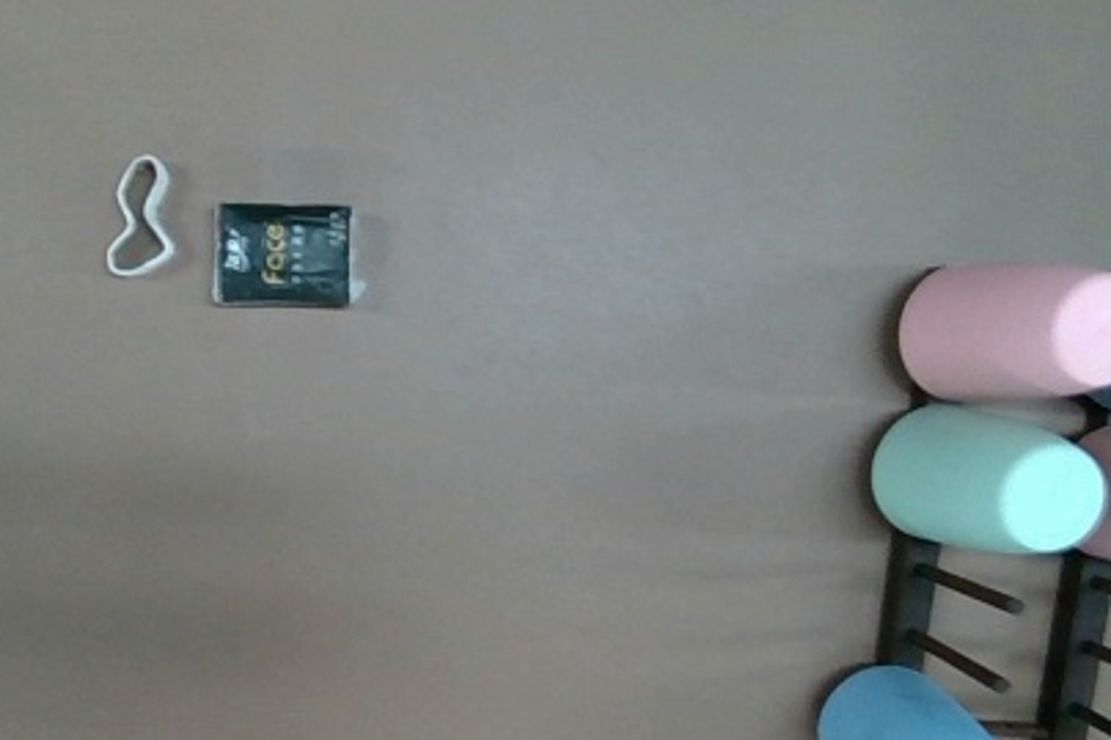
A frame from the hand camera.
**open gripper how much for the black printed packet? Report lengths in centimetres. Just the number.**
7.0

